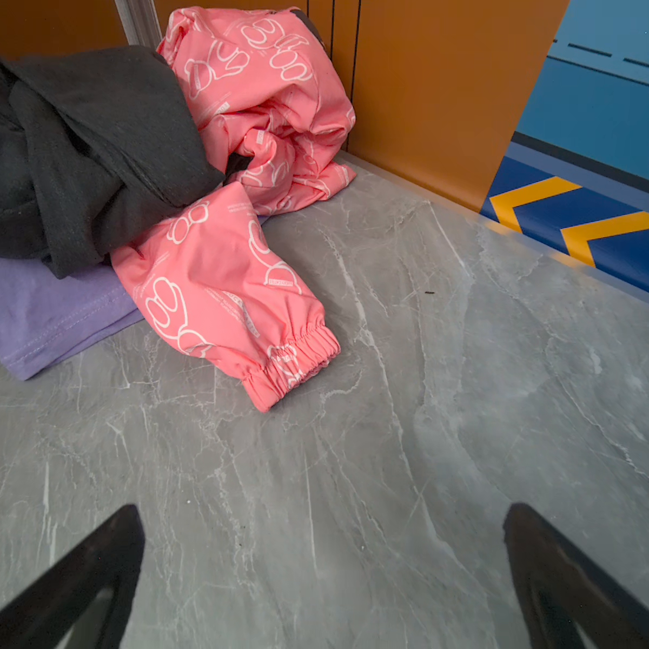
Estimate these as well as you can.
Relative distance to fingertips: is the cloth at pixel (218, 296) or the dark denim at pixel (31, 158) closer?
The cloth.
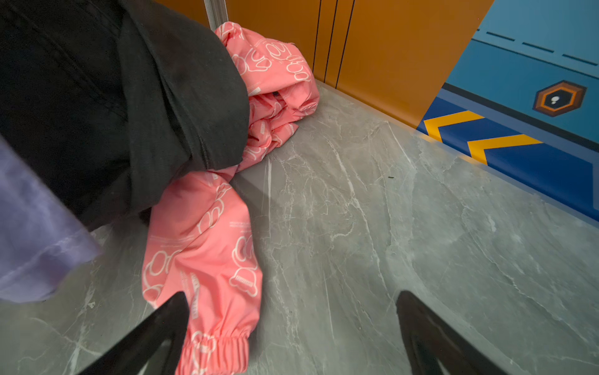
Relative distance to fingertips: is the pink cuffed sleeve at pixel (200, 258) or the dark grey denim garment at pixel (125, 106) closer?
The pink cuffed sleeve.
